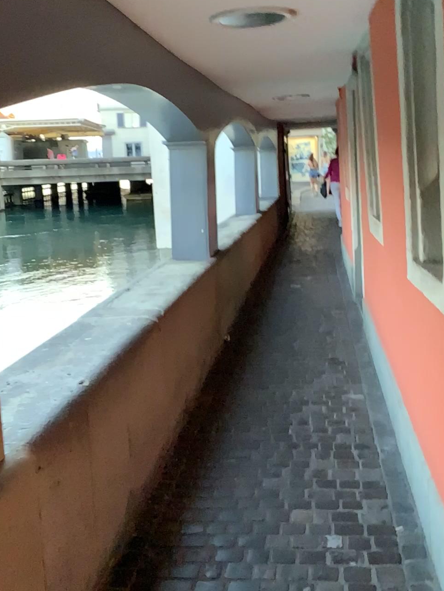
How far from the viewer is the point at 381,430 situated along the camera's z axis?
3.67 meters

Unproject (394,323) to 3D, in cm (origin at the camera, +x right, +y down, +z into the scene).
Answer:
(82, 13, 351)

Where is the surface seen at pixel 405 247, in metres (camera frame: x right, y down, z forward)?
(0.78, -0.20, 3.14)

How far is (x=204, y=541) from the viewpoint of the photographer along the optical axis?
110 inches

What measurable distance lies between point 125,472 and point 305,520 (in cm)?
71

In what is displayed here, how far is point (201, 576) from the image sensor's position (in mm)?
2577

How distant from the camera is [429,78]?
8.52ft

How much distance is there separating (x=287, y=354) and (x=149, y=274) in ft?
3.80

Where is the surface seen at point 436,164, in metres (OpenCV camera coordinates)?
(0.76, -0.46, 2.58)

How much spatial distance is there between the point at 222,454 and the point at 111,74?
1.81 meters

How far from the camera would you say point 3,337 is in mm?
3069

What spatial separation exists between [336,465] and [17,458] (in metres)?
1.74

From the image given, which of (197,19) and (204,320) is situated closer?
(197,19)

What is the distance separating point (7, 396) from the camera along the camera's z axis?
2394 mm

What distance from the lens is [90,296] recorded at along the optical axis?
3981 mm

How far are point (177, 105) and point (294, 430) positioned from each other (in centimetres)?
197

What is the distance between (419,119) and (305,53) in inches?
67.9

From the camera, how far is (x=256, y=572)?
257 cm

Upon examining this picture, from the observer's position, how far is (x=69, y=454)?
229 centimetres
